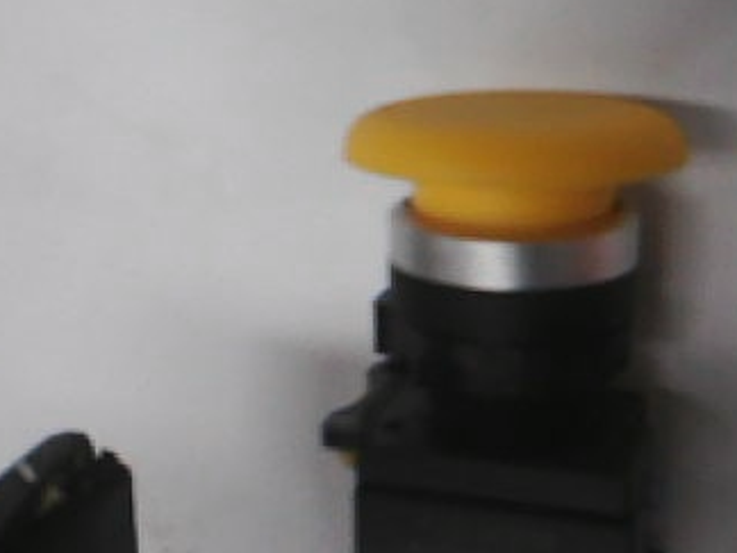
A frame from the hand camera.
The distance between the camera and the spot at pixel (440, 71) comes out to 14.2 centimeters.
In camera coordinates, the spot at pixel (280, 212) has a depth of 15.3 centimeters.
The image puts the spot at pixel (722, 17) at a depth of 13.1 centimeters.
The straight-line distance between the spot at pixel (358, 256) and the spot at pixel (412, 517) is 3.9 centimeters.
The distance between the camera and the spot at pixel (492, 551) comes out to 12.5 centimeters.
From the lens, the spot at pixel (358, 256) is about 15.1 centimeters away.
